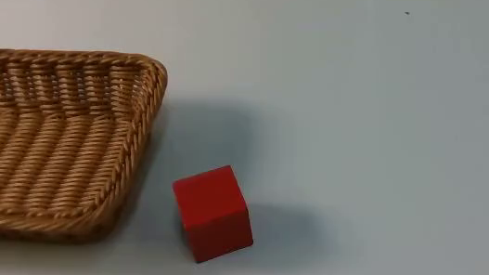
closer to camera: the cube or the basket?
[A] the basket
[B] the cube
[B]
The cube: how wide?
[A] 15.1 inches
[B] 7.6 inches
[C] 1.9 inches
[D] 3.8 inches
[C]
